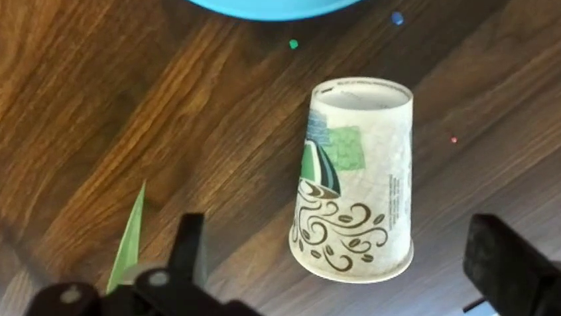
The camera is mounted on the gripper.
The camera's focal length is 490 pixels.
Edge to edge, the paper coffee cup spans 7 centimeters.
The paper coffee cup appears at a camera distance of 29 centimeters.
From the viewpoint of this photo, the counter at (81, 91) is 34 centimeters away.
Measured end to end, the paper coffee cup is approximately 14 centimeters.
